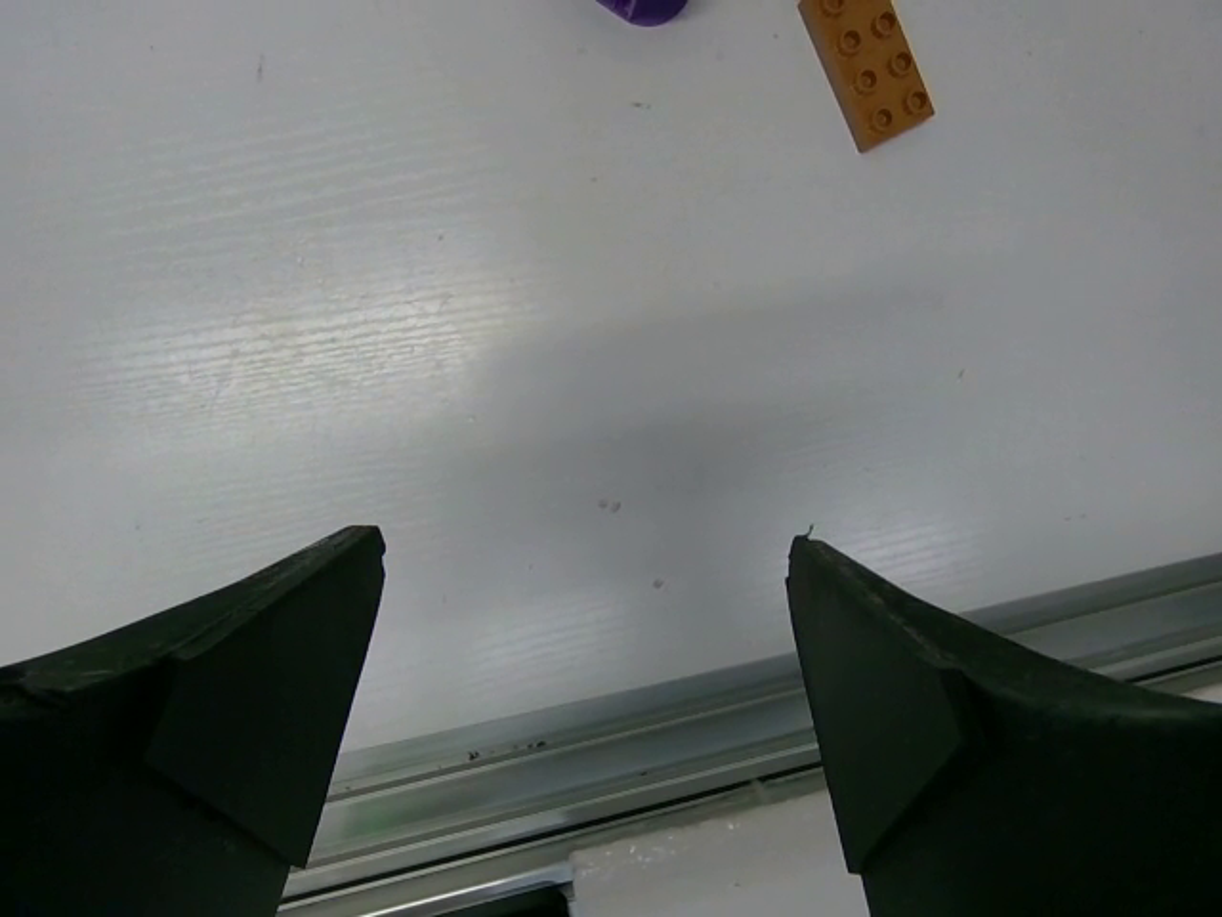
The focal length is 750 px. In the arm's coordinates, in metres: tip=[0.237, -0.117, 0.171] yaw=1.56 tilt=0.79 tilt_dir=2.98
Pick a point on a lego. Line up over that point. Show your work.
Lego: pixel (860, 39)
Going straight down, the gripper lands at: (540, 465)
Error right in the image ≈ 0.123 m
Error up in the image ≈ 0.167 m
Image right, in the arm's axes = (cos(yaw), sin(yaw)) = (cos(1.56), sin(1.56)) = (0.011, 1.000)
Image up, in the arm's axes = (-sin(yaw), cos(yaw)) = (-1.000, 0.011)
Move = error right × image right + error up × image up = 0.123 × (0.011, 1.000) + 0.167 × (-1.000, 0.011) = (-0.166, 0.125) m
Goal = tip + move = (0.237, -0.117) + (-0.166, 0.125) = (0.071, 0.008) m
Distance to move = √((-0.166)² + 0.125²) = 0.208 m
Lined up already (within 0.02 m)? 0.208 ≥ 0.02, so no
